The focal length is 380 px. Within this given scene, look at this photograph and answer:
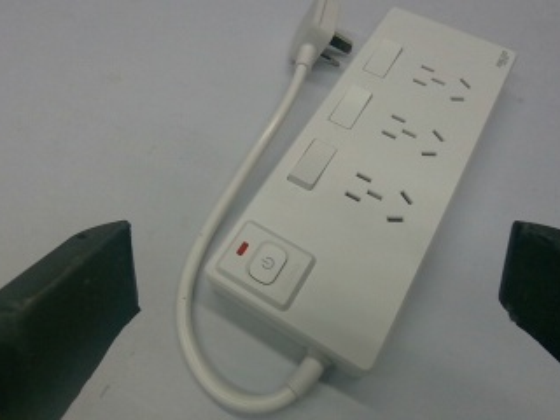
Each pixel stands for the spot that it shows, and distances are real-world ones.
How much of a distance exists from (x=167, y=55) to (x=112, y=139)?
0.076 m

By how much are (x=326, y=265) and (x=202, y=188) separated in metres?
0.089

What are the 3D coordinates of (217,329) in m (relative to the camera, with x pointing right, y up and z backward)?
(-0.030, -0.059, -0.187)

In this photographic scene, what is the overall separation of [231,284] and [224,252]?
1.5cm

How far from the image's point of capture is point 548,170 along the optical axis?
225 mm

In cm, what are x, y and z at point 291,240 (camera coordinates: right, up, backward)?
(0.5, -1.4, -18.0)

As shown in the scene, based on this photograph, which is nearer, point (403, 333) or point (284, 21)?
point (403, 333)

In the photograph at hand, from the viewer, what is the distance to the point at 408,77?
0.223m

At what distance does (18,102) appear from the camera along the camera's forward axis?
0.249 m

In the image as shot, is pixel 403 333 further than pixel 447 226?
No

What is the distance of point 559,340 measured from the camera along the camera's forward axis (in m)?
0.078

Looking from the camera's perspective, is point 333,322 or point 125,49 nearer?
point 333,322

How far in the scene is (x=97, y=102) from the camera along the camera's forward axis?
249 millimetres

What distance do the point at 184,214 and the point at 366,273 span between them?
105 mm

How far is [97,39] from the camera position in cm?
27.5

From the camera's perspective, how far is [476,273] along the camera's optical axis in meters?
0.198

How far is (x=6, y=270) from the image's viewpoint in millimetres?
200

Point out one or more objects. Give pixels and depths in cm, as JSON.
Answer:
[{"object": "square power button", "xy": [268, 263], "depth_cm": 17.3}]
